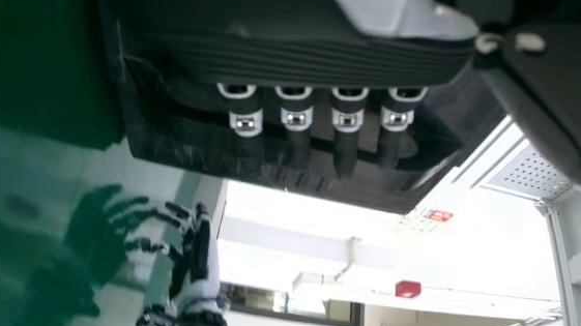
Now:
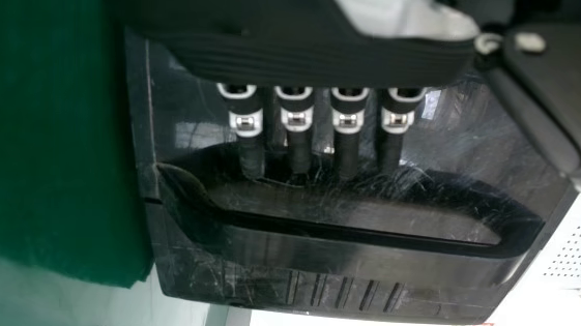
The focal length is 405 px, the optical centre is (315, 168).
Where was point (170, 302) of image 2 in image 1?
[140, 164]
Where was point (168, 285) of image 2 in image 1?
[136, 149]
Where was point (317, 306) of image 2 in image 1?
[264, 177]
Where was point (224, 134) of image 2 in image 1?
hidden
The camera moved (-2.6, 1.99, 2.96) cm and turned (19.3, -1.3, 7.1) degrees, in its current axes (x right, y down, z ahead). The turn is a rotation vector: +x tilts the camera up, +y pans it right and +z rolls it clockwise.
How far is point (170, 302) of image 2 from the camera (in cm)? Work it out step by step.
In image 1: (140, 164)
Lens distortion: too large to triangulate
Estimated depth ~ 31.6 cm
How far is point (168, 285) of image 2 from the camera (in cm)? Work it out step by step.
In image 1: (136, 149)
Lens distortion: too large to triangulate
Estimated depth ~ 24.8 cm
